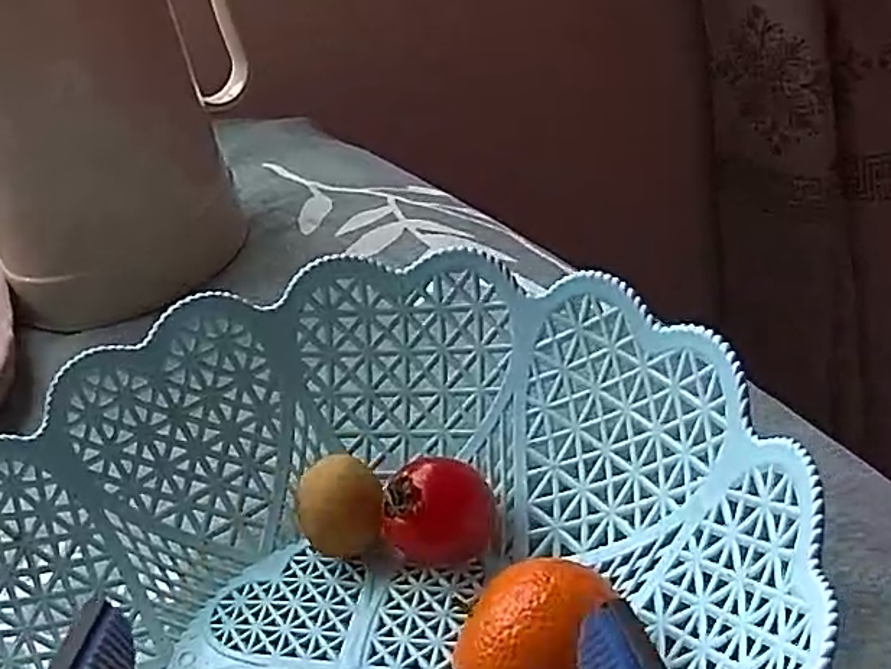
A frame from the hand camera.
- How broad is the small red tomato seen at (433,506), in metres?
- ~0.029m
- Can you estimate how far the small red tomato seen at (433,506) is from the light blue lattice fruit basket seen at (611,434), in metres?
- ~0.050m
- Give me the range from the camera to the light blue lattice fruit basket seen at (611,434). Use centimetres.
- ~22.3cm
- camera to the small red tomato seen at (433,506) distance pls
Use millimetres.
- ~224mm
